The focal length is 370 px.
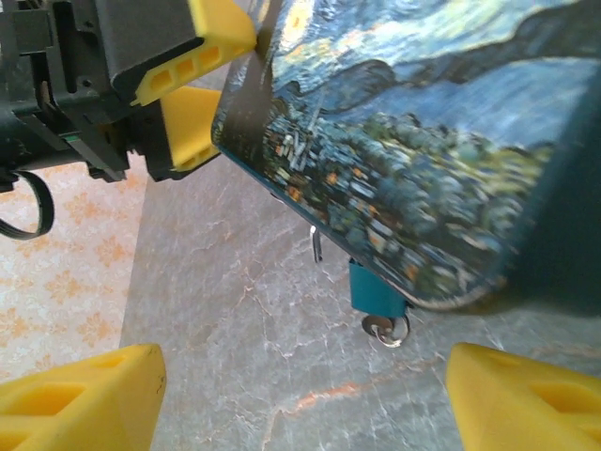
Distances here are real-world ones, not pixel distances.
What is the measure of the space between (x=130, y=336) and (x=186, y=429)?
11.50 inches

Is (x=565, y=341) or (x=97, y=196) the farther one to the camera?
(x=97, y=196)

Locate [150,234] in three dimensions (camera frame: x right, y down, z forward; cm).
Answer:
(-24.5, 1.9, 58.4)

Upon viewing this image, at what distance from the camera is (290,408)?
21.6 cm

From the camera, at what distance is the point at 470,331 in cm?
13.8

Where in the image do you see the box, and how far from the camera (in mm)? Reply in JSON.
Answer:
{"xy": [423, 141], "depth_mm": 78}

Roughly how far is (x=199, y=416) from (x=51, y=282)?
0.468m

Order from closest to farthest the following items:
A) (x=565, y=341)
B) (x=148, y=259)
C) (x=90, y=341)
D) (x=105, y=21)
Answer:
(x=565, y=341) → (x=105, y=21) → (x=148, y=259) → (x=90, y=341)

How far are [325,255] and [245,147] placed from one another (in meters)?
0.089

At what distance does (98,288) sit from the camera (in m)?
0.664

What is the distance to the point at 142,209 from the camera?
732 millimetres

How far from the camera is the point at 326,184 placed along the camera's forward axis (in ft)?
0.341

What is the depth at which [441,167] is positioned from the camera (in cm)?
7.3

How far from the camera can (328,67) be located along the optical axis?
0.114 metres

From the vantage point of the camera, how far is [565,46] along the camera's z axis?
5.8 centimetres

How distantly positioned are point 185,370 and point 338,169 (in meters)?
0.330

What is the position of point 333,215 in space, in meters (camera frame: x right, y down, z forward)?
(0.008, -0.002, 0.098)

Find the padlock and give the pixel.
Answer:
(374, 289)

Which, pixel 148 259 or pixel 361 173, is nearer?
pixel 361 173
